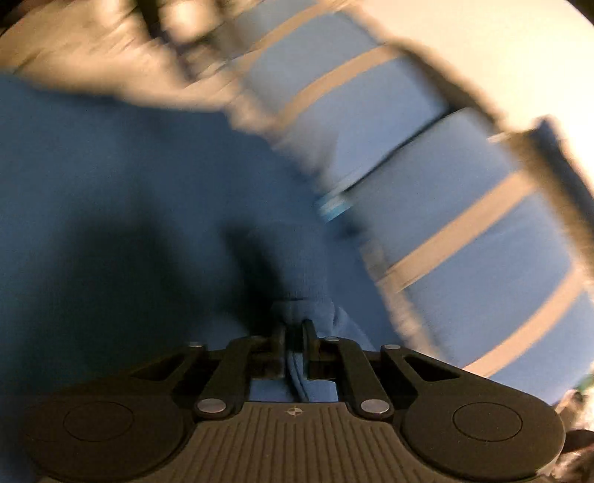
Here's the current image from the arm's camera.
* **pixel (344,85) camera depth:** 17.8 inches
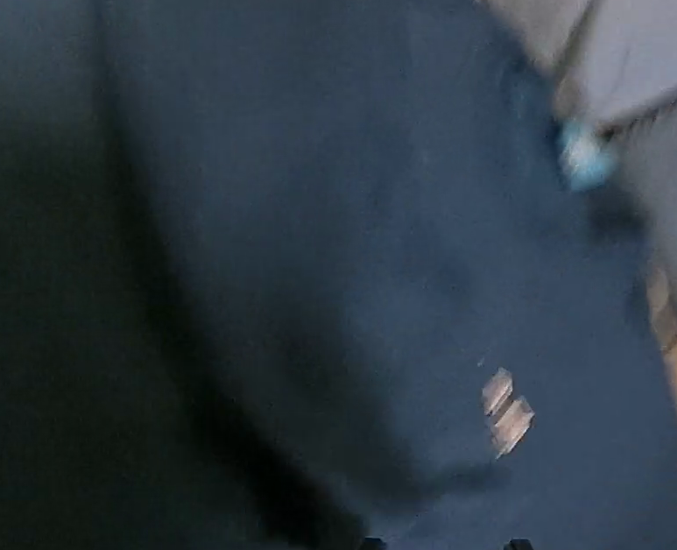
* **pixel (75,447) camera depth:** 6.2 inches
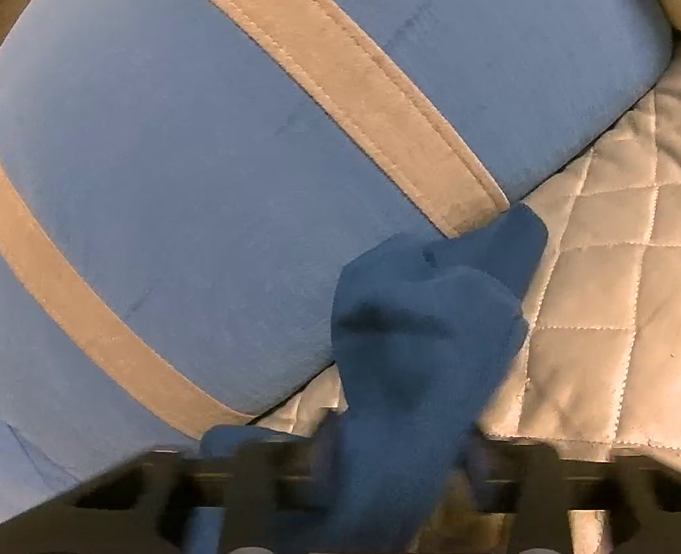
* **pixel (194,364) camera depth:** 11.5 inches
